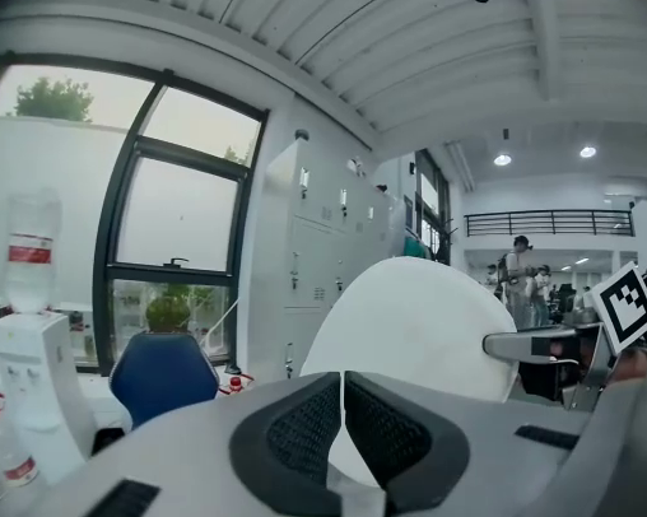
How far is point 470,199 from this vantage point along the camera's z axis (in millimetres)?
4725

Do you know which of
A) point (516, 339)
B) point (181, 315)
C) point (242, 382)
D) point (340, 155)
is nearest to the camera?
point (516, 339)

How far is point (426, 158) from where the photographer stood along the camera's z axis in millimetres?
4331

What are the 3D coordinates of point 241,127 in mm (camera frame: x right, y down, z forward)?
(-774, -1215, 1587)

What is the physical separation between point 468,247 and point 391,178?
3975 mm

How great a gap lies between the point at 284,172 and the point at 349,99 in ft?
5.020

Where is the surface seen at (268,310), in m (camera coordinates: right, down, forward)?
(-0.308, 0.279, 1.026)

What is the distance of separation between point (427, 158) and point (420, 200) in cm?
155.5

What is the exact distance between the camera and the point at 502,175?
4018 millimetres

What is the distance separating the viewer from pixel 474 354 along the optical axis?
0.548 ft

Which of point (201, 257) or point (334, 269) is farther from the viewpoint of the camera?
point (201, 257)

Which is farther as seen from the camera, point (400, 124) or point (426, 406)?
point (400, 124)

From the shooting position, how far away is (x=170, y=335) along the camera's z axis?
723mm

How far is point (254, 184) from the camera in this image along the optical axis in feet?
5.047

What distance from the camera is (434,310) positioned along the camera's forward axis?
0.191 meters

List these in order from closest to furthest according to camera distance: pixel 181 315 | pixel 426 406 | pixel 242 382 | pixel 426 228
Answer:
pixel 426 406 < pixel 242 382 < pixel 181 315 < pixel 426 228

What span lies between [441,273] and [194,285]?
162.1cm

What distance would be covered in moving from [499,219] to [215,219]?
20.993 feet

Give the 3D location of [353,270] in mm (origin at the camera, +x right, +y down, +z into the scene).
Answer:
(197, 79, 1261)

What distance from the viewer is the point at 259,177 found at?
1.490 metres

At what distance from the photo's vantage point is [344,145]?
1.965 metres

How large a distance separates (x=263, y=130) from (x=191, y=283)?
4.833ft

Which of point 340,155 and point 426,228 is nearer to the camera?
point 340,155
